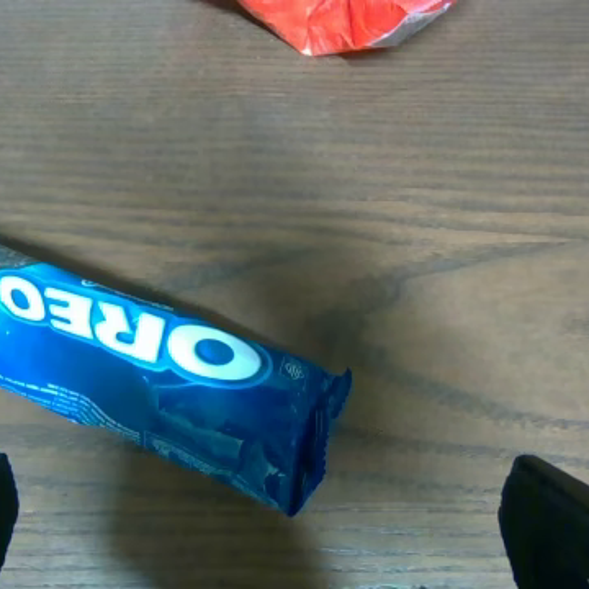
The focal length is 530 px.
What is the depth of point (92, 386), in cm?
16.4
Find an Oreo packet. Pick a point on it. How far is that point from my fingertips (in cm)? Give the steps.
Where the fingertips would meet: at (248, 483), depth ≈ 9.5 cm
Oreo packet: at (121, 362), depth ≈ 16.1 cm
Ahead = object depth − fingertip depth = 16.1 − 9.5 = 6.6 cm
Right of the fingertips ≈ -3.9 cm
Down from the fingertips ≈ -1.3 cm
Total distance = √(ahead² + right² + down²) = √(6.6² + (-3.9)² + (-1.3)²) = 7.8 cm
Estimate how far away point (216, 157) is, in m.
0.232
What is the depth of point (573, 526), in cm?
7.3
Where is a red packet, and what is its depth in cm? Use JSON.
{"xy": [328, 26], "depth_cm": 23.8}
